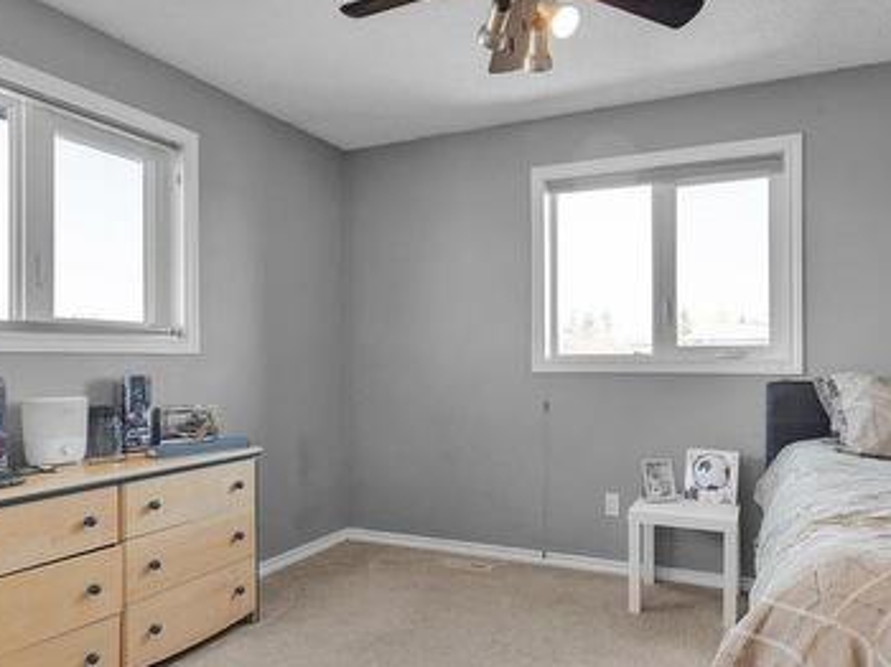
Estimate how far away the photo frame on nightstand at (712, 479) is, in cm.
319.3
